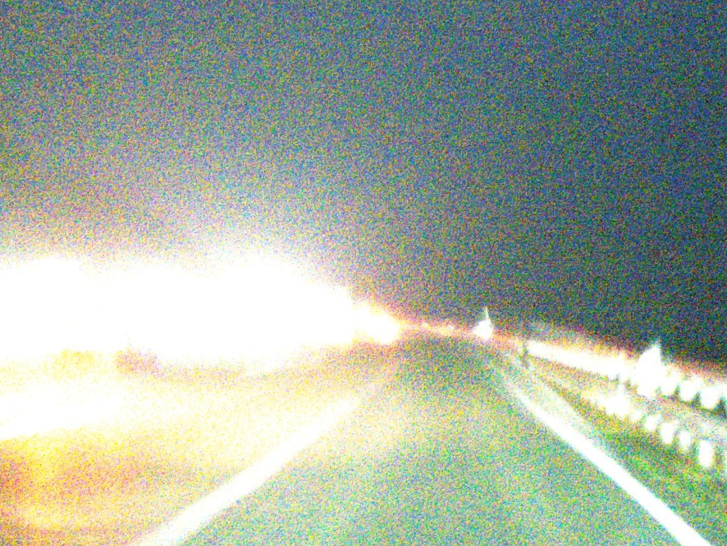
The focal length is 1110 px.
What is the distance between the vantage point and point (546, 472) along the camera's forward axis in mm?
11812

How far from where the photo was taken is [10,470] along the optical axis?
1119 cm

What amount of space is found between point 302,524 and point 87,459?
485 centimetres

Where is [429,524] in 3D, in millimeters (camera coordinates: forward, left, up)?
(8581, -510, -1856)

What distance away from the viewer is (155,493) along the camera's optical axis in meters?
9.81

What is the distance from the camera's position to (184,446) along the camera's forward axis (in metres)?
13.5

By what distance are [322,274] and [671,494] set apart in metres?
68.5

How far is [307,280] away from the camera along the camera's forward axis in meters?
78.7

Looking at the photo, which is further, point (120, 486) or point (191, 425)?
point (191, 425)

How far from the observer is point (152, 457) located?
12531 millimetres

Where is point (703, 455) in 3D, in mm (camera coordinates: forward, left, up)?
(14242, -4434, -2261)

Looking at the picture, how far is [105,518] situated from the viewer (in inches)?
334

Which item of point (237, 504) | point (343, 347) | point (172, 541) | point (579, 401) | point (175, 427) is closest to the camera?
point (172, 541)

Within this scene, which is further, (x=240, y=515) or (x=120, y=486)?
(x=120, y=486)

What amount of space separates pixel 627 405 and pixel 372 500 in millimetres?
10744

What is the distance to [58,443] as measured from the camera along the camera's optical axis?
1353 centimetres

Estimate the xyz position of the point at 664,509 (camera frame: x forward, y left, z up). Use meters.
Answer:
(9.44, -2.60, -1.95)

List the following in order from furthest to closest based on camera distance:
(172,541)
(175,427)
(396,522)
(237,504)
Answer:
1. (175,427)
2. (237,504)
3. (396,522)
4. (172,541)

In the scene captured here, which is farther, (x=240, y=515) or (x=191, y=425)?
(x=191, y=425)

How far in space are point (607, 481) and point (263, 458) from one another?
12.4ft

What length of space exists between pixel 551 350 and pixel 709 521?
26.7 meters

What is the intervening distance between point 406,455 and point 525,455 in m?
1.40

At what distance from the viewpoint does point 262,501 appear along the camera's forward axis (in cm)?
956
